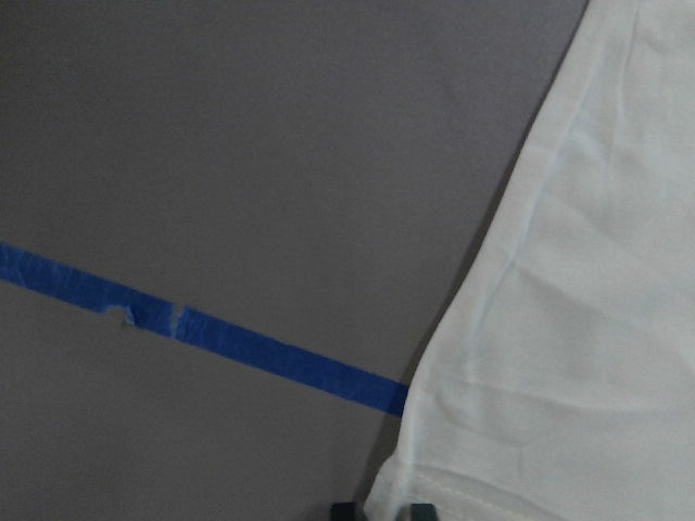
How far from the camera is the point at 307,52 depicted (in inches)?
5.76

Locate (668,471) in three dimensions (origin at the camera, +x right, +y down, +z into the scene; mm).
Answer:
(104, 68, 163)

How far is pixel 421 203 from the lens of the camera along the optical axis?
0.152 metres

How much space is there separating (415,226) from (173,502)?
0.111 meters

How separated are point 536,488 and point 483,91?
125 millimetres

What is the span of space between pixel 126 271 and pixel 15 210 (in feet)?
0.116

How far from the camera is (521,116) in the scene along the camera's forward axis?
152 millimetres

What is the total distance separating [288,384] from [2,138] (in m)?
0.108

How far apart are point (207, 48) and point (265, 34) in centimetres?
1.7

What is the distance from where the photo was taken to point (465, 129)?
151 millimetres

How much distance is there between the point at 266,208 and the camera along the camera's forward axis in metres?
0.149

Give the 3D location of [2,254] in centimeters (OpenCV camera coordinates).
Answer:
(-9.9, -0.3, 14.4)

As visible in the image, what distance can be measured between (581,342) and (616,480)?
4.7 centimetres

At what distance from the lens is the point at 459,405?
0.512ft

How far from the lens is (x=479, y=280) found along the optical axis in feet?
0.507

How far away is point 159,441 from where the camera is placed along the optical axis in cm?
15.1

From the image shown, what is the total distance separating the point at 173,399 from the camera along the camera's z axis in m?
0.150

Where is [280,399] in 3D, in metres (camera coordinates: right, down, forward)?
(-0.020, 0.041, 0.152)
